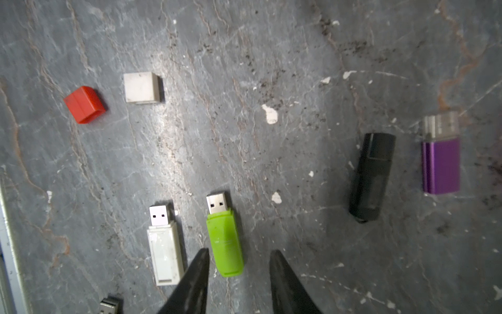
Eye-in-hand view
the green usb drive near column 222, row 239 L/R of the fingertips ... left
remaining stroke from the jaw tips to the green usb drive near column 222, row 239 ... 0.02 m
